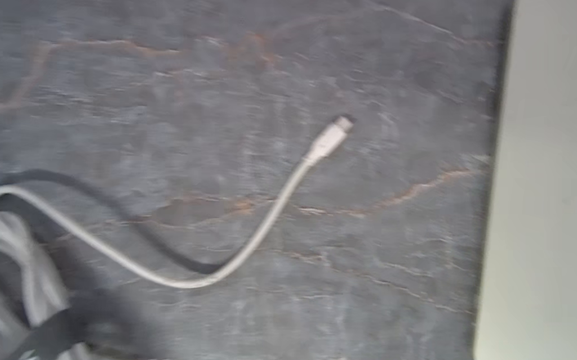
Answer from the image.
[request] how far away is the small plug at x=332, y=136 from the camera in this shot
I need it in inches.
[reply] 9.0 inches from the camera.
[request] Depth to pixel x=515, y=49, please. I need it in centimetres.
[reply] About 22.2 centimetres from the camera.
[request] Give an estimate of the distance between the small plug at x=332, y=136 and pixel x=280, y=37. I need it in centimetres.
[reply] Around 6.8 centimetres.
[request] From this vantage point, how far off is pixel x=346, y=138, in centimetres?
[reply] 22.9 centimetres from the camera.
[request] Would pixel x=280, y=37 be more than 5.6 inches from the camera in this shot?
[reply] Yes.
